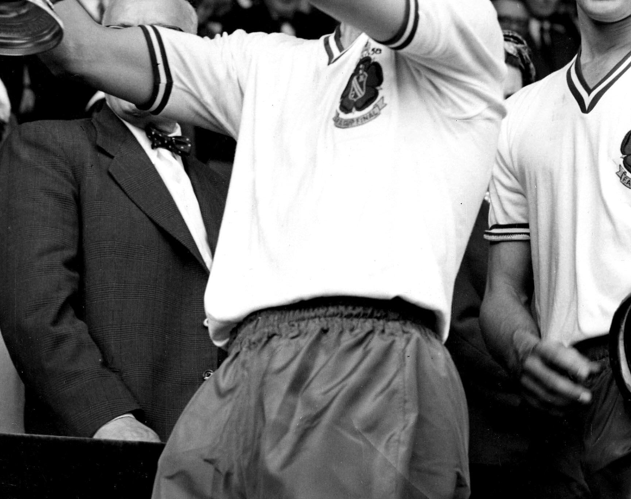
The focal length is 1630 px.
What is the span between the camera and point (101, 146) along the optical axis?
3635 mm

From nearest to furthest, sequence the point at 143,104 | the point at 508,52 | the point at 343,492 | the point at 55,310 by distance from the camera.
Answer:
the point at 343,492
the point at 143,104
the point at 55,310
the point at 508,52

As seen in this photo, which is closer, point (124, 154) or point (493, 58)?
point (493, 58)

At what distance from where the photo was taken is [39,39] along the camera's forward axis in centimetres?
253

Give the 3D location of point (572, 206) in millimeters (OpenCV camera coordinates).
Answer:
(476, -78, 3001)

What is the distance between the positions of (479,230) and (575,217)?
0.74 metres

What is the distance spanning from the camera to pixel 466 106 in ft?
8.36

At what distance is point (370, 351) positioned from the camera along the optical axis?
2362mm

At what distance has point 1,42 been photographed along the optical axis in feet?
8.27

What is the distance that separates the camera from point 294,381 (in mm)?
2356

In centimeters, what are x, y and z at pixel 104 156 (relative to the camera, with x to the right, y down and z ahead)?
(-46, -21, 362)

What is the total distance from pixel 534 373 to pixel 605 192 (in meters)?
0.36

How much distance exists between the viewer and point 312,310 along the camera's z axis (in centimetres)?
242

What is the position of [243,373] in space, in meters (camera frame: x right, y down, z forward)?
(-0.11, 0.18, 2.43)

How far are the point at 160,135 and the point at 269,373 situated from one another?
1.46 meters

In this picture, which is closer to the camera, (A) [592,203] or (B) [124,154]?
(A) [592,203]

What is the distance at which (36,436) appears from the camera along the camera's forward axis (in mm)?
2779

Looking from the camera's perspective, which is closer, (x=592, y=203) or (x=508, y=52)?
(x=592, y=203)

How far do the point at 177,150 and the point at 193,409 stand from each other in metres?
1.39

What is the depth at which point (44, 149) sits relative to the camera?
3580mm

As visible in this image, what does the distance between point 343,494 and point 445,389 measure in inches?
9.9

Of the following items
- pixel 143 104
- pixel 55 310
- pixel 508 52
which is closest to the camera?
pixel 143 104

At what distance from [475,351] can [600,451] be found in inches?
26.8
